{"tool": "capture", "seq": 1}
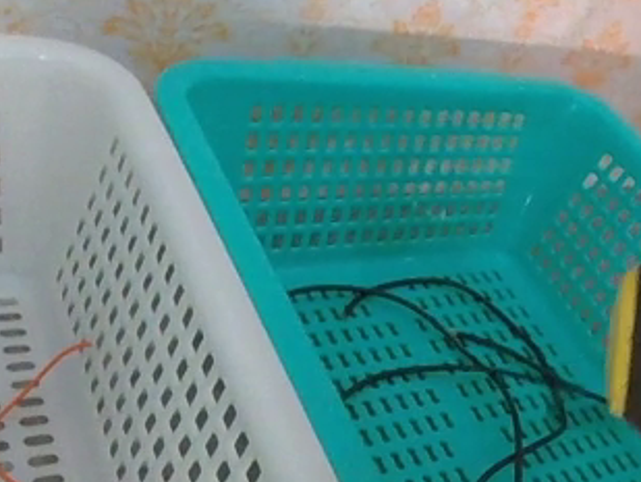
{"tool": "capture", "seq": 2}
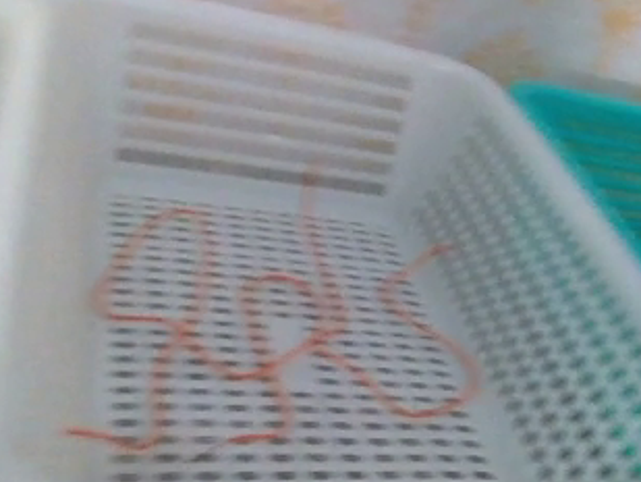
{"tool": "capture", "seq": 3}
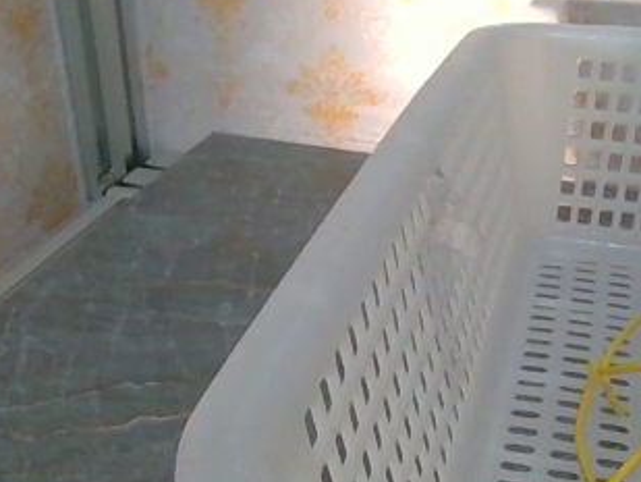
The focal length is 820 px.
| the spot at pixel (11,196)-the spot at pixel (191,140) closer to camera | the spot at pixel (11,196) |
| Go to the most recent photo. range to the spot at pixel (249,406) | 144 millimeters |
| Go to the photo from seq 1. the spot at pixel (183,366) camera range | 270 millimeters |
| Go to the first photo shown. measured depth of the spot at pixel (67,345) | 349 millimeters |
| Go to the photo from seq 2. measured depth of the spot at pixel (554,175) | 418 millimeters |
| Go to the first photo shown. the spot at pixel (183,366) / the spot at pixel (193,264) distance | 33 millimeters |
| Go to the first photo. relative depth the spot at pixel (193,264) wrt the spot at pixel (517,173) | -200 millimeters |
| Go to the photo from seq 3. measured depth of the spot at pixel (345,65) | 507 millimeters |
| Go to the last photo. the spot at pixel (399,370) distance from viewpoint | 215 millimeters |
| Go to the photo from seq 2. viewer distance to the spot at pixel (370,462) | 355 millimeters |
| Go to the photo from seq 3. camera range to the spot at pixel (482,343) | 305 millimeters |
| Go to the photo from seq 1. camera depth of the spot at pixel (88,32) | 389 millimeters |
